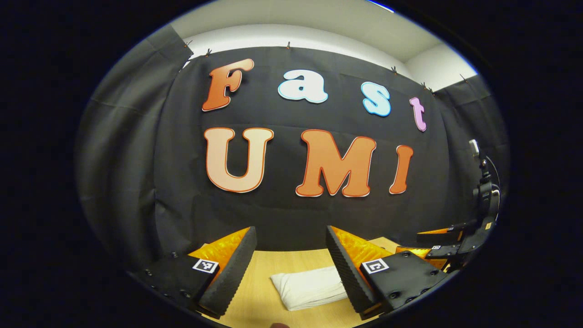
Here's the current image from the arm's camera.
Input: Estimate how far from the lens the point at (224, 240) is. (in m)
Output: Estimated at 0.104m.
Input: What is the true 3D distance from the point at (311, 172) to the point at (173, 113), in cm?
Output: That's roughly 61.0cm.
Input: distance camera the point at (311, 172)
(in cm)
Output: Depth: 50.6cm.
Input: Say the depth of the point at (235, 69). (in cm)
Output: Approximately 42.8cm.
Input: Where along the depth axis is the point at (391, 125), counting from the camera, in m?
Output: About 0.478m from the camera.
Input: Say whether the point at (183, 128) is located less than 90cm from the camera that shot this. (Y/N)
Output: Y
